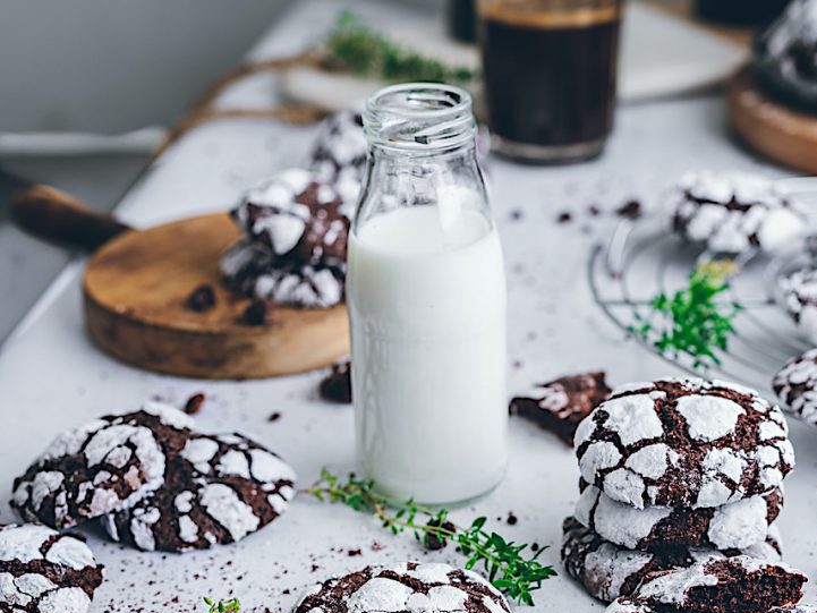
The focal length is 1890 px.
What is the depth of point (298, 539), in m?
0.638
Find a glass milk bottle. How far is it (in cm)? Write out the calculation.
Position in the image: (428, 304)
Edges: (417, 87), (436, 502)
Span in pixels = √((436 - 417)² + (502 - 87)²) = 415 px
True span ≈ 13.7 cm
Distance from the camera = focal length · true span / span in pixels = 1890 · 13.7 / 415 = 62.4 cm
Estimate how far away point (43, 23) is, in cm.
123.5
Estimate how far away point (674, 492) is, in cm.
58.2
